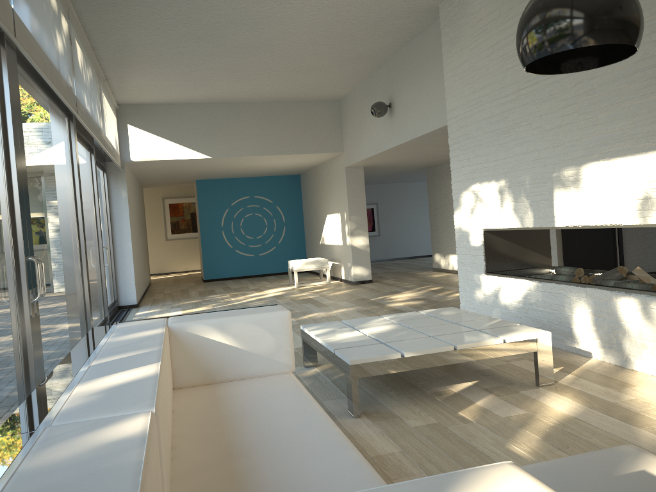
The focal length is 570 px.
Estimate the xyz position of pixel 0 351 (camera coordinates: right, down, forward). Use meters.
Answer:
(-1.44, 0.50, 2.50)

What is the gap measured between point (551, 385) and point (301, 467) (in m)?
2.22

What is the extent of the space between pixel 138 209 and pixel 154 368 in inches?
385

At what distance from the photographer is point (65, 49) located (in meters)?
4.43

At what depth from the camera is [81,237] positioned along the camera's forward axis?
471 cm

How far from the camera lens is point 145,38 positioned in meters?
5.76

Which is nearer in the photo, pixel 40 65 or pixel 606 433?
pixel 606 433

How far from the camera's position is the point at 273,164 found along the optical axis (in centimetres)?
1032

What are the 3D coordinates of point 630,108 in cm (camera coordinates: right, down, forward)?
(176, -76, 331)

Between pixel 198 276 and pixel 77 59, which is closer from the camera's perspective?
pixel 77 59

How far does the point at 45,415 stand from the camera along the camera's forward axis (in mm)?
1273

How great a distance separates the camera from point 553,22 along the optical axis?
1.27m

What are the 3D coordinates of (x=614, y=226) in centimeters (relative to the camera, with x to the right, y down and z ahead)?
(177, -8, 352)

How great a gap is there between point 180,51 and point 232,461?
18.2 feet

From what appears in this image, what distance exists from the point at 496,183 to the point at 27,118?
348cm

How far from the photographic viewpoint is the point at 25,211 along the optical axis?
2940 mm

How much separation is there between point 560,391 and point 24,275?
291cm

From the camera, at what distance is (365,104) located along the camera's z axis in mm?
8173

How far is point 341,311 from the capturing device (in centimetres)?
664

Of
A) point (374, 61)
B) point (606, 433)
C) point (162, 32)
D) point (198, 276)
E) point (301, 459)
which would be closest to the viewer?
point (301, 459)

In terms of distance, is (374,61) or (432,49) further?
(374,61)

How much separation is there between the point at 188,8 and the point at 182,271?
11.4m

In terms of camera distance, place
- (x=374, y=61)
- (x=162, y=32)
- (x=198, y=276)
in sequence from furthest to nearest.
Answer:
(x=198, y=276)
(x=374, y=61)
(x=162, y=32)
